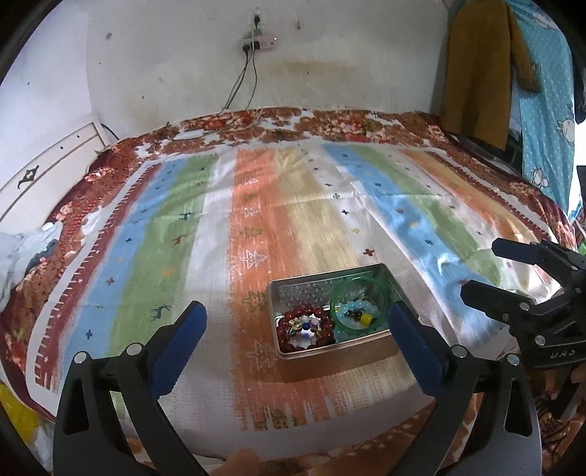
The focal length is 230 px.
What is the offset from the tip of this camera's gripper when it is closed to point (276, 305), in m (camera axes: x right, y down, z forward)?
(-0.024, 0.040, 0.126)

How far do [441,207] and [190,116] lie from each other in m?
1.18

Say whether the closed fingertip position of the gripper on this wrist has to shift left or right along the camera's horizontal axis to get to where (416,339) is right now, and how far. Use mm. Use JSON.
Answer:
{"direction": "right", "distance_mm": 50}

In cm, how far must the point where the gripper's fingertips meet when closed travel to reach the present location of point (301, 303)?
14.3

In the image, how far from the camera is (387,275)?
0.810 ft

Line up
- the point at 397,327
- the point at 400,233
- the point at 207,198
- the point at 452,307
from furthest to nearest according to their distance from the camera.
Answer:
the point at 207,198
the point at 400,233
the point at 452,307
the point at 397,327

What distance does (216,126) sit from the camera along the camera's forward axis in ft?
3.04

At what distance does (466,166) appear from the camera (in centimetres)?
77.6

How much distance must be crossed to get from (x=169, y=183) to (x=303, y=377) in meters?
0.61

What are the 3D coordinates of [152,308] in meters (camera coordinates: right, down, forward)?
(-0.205, 0.095, 0.263)

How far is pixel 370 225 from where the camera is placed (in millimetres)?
427

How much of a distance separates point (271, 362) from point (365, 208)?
0.37 m

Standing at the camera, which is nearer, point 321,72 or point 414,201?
point 414,201

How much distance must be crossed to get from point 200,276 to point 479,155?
130.2 cm

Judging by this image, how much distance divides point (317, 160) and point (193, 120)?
0.75m

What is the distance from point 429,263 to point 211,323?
0.35 m

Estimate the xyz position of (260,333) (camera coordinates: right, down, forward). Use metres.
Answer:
(-0.043, 0.110, 0.254)

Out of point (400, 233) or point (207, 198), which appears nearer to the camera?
point (400, 233)

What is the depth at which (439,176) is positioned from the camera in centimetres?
66.0

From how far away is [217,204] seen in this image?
478mm

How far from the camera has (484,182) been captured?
0.65m

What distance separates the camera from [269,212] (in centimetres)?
45.5

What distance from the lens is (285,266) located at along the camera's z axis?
345 millimetres

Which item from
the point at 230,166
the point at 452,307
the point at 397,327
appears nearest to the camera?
the point at 397,327

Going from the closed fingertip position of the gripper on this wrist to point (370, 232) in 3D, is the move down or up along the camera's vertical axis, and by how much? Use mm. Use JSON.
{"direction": "up", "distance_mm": 52}

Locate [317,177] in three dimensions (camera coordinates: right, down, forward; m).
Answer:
(0.053, -0.170, 0.572)

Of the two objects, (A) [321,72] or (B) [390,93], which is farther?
(B) [390,93]
